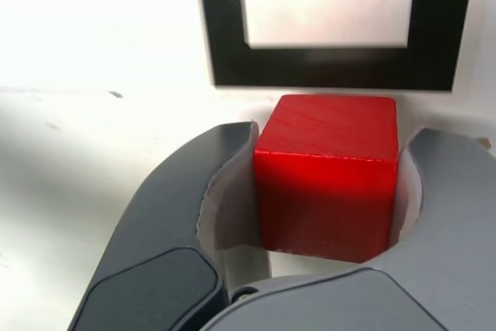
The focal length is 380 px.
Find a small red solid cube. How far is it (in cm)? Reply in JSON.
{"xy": [325, 155], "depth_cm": 10.5}
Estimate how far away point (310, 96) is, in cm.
13.9
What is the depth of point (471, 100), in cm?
14.4
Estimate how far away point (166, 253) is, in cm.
7.5
